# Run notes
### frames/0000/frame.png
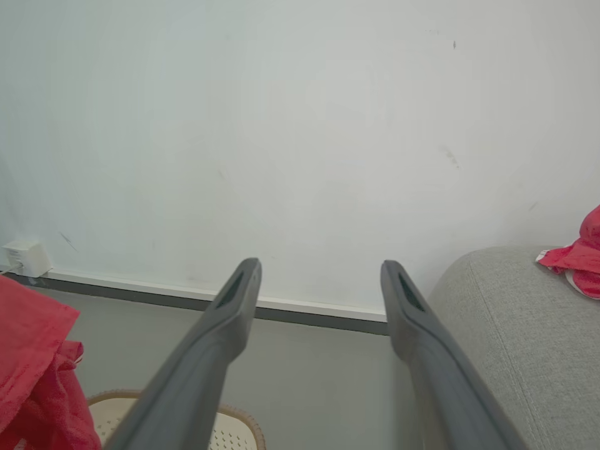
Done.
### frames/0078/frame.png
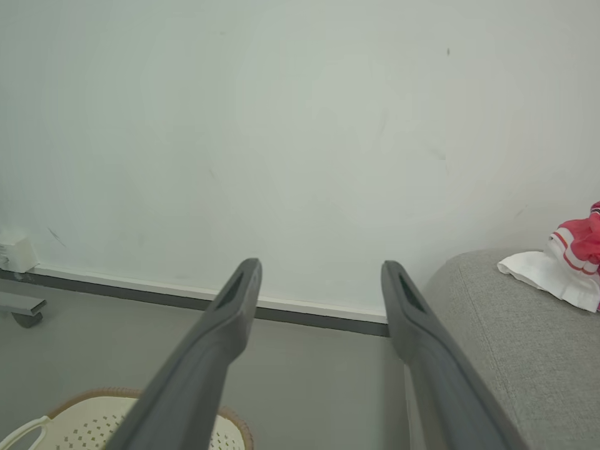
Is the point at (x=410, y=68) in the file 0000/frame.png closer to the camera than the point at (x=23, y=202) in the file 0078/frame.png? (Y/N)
Y

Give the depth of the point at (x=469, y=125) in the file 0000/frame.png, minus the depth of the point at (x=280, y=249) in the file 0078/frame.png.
-18.8 cm

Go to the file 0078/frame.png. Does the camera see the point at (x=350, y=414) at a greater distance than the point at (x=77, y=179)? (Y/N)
N

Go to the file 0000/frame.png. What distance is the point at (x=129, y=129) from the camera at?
63.9 cm

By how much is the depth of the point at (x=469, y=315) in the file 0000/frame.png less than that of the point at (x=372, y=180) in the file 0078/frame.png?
22.3 cm

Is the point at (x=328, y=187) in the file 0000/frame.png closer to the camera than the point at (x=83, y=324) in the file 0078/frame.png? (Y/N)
Y

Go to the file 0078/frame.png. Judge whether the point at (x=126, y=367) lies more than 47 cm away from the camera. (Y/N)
Y

